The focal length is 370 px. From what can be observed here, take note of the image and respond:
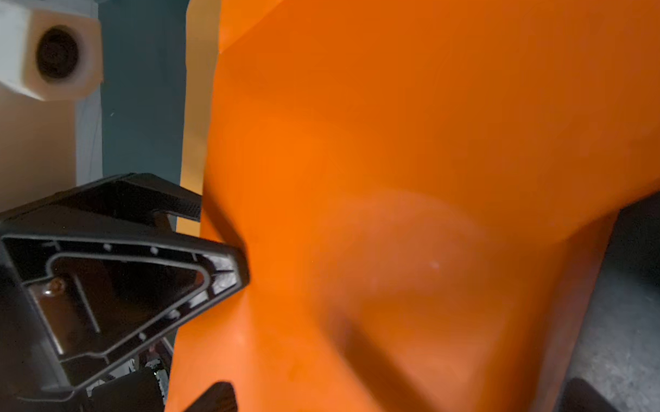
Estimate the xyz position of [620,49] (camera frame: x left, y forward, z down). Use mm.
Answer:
(-62, 67, -31)

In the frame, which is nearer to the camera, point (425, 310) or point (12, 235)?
point (425, 310)

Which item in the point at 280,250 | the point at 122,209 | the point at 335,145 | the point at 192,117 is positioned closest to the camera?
the point at 335,145

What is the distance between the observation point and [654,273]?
0.340 ft

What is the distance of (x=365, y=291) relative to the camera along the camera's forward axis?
111 millimetres

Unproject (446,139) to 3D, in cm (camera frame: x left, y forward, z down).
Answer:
(-3.0, 8.9, -1.6)

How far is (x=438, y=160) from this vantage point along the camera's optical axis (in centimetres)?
9.1

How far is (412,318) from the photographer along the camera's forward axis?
3.99 inches

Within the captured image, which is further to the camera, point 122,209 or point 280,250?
point 122,209

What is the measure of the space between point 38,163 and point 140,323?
0.07 meters

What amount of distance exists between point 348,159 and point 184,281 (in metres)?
0.08

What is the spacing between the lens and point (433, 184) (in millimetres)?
93

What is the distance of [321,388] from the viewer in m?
0.13

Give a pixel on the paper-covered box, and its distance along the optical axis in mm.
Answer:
(424, 161), 94 mm

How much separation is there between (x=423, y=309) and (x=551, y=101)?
0.06 metres

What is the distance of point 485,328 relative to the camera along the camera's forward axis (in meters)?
0.09

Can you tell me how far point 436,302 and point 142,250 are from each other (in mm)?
111

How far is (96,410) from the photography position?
410 millimetres
